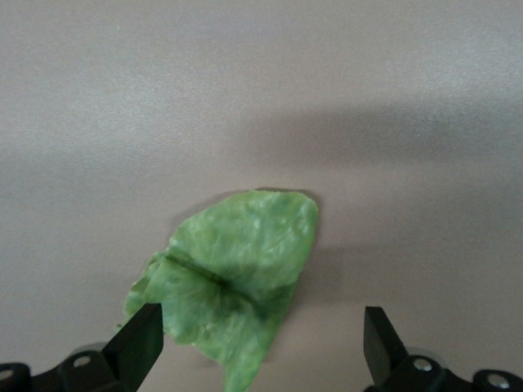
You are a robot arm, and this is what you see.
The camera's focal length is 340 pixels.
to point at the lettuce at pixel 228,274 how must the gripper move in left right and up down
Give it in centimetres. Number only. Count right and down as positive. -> -2.1, -1.6
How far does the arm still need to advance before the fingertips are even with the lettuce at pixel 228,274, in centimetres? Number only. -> 2.5
